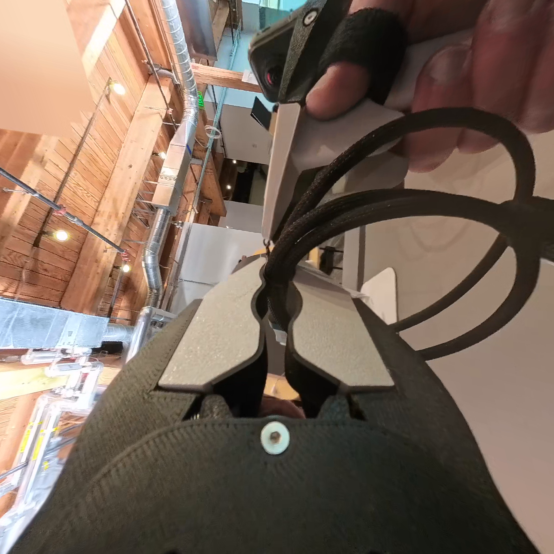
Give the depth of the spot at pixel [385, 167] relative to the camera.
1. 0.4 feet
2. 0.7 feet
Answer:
1. 0.4 feet
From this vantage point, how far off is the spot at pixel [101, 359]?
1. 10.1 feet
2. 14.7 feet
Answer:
1. 10.1 feet
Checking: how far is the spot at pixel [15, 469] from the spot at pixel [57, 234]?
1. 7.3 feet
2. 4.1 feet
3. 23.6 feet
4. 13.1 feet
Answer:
1. 7.3 feet
